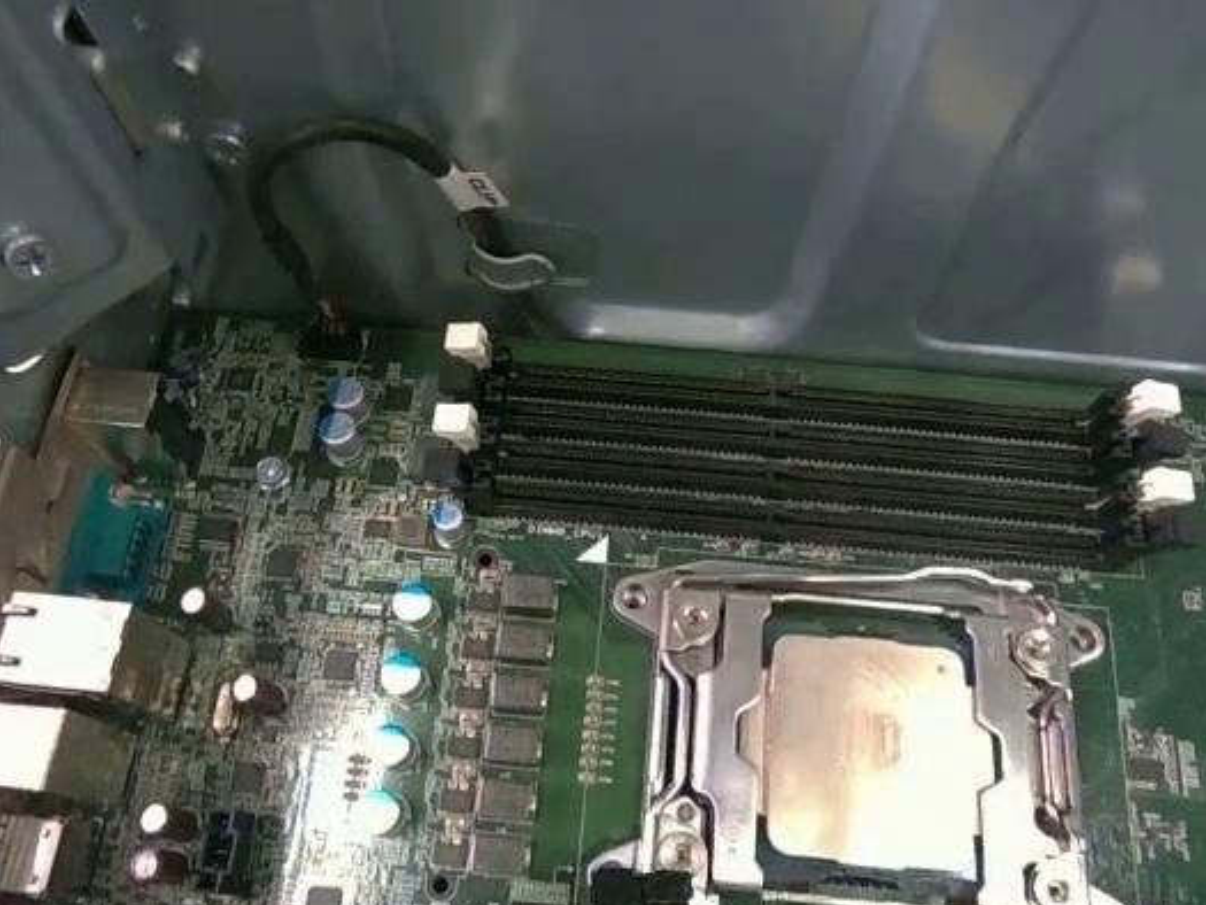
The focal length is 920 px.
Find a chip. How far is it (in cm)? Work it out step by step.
Pixel: (501, 855)
Opposite edges: (472, 855), (529, 855)
Size in pixels = 529 - 472 = 57 px
True size ≈ 1.1 cm
Distance = focal length × true size / size in pixels = 920 × 1.1 / 57 = 17.8 cm
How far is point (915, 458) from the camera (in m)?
0.199
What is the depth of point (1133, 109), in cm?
14.4
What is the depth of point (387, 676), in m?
0.178
